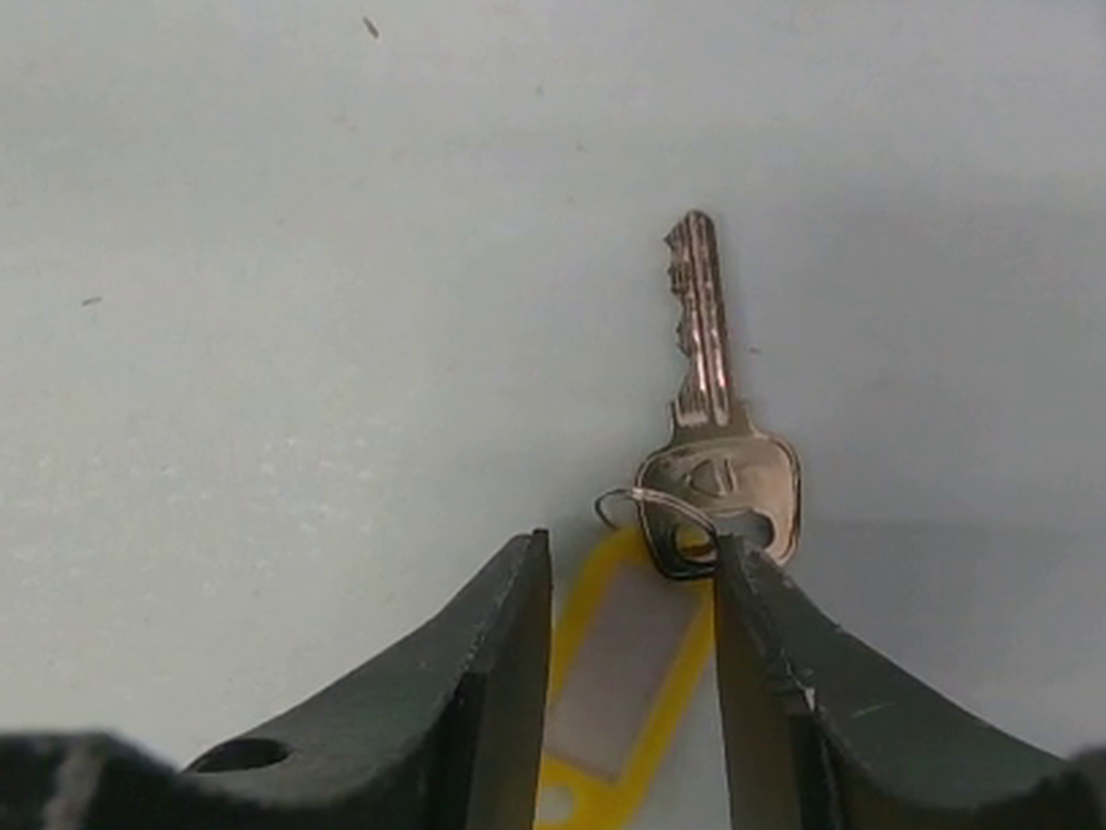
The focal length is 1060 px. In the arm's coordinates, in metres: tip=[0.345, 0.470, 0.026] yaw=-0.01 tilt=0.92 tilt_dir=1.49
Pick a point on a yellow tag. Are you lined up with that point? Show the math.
Yellow tag: at (631, 647)
Spot straight below the gripper: (626, 552)
Gap right in the image ≈ 0.001 m
Gap up in the image ≈ -0.014 m
Image right, in the arm's axes = (cos(yaw), sin(yaw)) = (cos(-0.01), sin(-0.01)) = (1.000, -0.010)
Image up, in the arm's axes = (-sin(yaw), cos(yaw)) = (0.010, 1.000)
Move = gap right × image right + gap up × image up = 0.001 × (1.000, -0.010) + (-0.014) × (0.010, 1.000) = (0.001, -0.014) m
Target = tip + move = (0.345, 0.470) + (0.001, -0.014) = (0.346, 0.456) m
Length of the move = √(0.001² + (-0.014)²) = 0.014 m
Lined up (within 0.02 m)? 0.014 < 0.02, so yes
